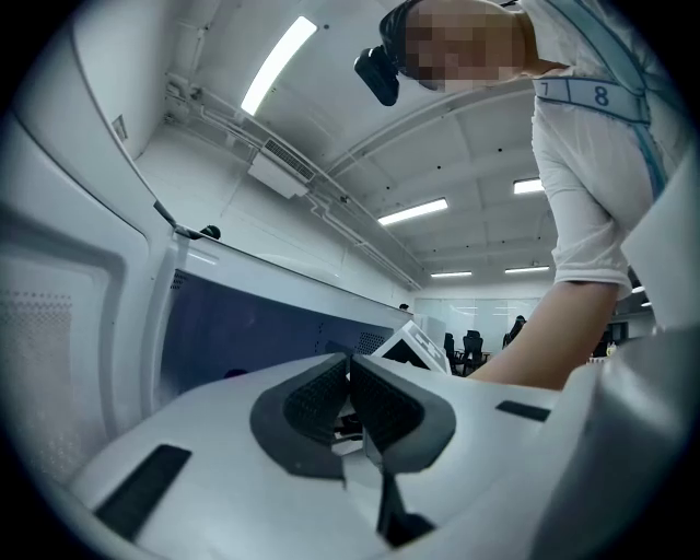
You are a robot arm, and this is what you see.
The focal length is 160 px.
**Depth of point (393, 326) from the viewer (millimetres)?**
Around 262 millimetres

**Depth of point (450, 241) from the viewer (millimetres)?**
Around 4483 millimetres

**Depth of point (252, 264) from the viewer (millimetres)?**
Around 147 millimetres

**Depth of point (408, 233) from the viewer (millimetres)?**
Around 4594 millimetres

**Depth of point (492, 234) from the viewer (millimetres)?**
Around 3638 millimetres

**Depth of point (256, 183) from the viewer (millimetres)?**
Around 2522 millimetres

